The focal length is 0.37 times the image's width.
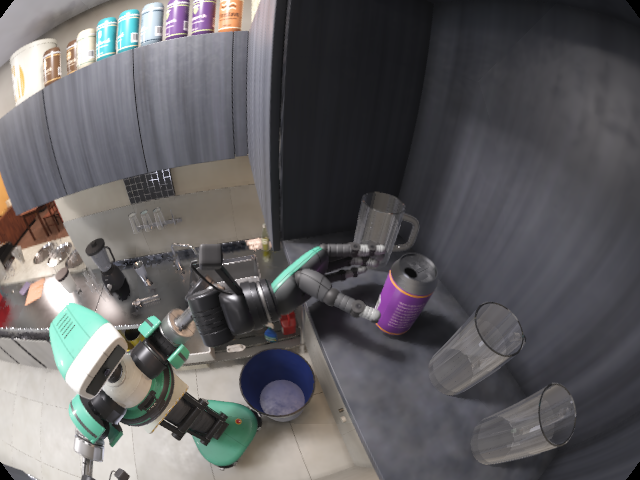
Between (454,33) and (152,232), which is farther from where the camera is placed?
(152,232)

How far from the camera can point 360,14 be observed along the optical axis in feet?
0.81

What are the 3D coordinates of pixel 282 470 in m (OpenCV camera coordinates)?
(-0.280, 1.724, 1.132)

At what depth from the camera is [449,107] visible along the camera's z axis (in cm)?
32.3

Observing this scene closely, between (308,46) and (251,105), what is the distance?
1.437ft

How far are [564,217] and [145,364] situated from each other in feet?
3.22

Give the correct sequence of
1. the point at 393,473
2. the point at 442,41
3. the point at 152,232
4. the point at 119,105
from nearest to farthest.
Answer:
1. the point at 393,473
2. the point at 442,41
3. the point at 119,105
4. the point at 152,232

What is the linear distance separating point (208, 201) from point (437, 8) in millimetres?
1570

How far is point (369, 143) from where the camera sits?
0.41 metres

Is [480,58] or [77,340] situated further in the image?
[77,340]

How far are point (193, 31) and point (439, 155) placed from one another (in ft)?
3.43

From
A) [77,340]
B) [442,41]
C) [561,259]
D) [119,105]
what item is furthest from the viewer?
[119,105]

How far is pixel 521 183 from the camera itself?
23.5 cm

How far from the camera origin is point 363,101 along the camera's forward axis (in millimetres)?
354

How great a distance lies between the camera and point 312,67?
11.55 inches

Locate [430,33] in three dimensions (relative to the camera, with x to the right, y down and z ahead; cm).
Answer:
(21.1, -39.5, 28.9)

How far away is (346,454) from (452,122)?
6.865ft

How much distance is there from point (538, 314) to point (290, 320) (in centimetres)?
175.8

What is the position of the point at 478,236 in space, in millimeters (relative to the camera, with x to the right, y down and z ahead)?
(262, -6, 327)

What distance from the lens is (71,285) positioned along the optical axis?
1.09 metres

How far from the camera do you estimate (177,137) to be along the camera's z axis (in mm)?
817

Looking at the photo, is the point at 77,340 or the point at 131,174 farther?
the point at 131,174

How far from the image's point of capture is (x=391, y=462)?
7.00 inches
